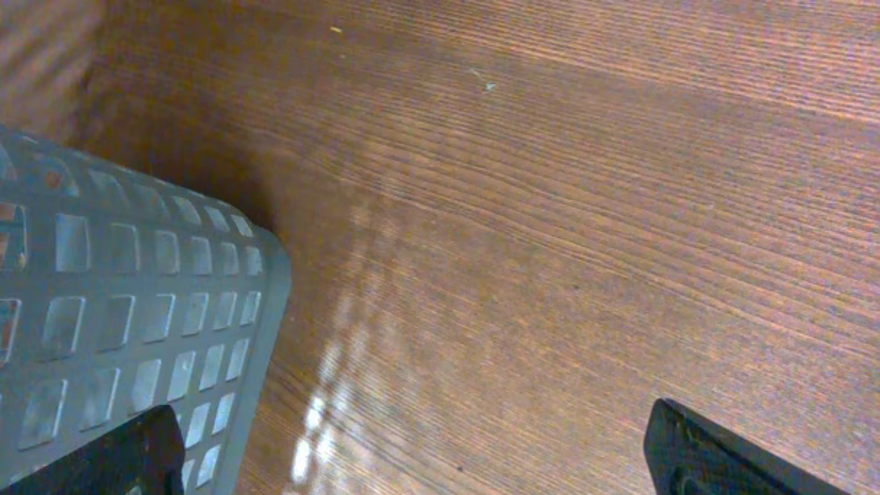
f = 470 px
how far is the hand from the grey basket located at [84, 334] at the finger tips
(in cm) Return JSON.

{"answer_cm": 16.4}

